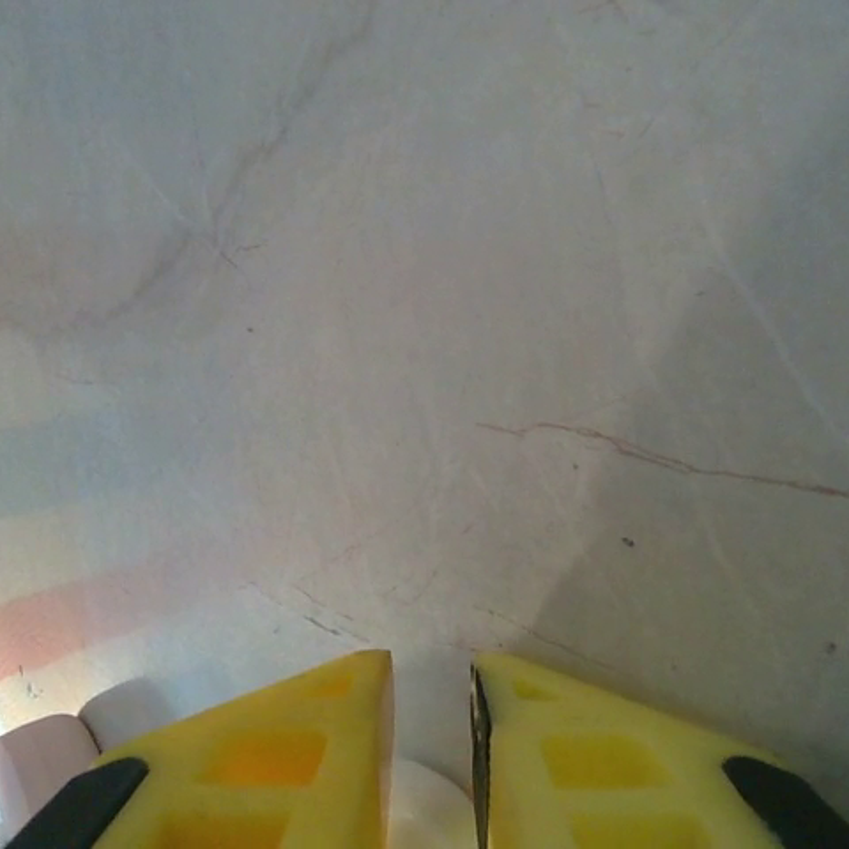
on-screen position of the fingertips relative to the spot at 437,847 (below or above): above
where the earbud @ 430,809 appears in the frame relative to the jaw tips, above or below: below
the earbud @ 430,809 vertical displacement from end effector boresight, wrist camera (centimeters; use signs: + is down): 3.0
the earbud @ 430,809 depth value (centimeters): 10.9
